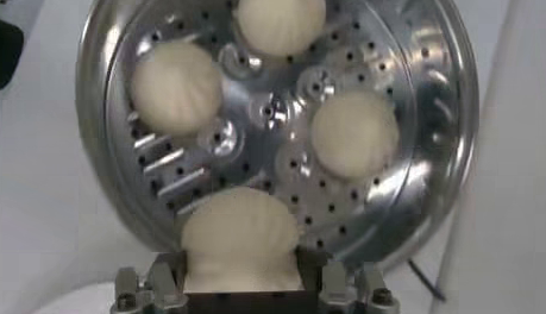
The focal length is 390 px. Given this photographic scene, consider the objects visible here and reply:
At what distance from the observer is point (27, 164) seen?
1.431ft

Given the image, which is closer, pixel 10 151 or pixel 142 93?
pixel 142 93

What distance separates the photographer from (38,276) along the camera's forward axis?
42.4 centimetres

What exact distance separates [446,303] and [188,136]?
408mm

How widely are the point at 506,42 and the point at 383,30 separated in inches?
12.04

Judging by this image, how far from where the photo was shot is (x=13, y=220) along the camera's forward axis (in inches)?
16.76

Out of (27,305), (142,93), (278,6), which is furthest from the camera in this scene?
(27,305)

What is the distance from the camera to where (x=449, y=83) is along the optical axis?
12.89 inches

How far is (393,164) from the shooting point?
1.186 feet

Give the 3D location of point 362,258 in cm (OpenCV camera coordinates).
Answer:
(7.0, 8.0, 31.4)

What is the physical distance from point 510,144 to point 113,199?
0.525m

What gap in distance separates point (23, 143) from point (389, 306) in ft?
1.481

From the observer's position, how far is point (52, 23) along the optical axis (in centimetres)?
45.9

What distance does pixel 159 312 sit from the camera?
142 mm

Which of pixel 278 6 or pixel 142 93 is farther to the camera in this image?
pixel 278 6

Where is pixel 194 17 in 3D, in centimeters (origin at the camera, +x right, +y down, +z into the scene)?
(-7.1, -12.4, 34.8)

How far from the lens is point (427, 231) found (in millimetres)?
289
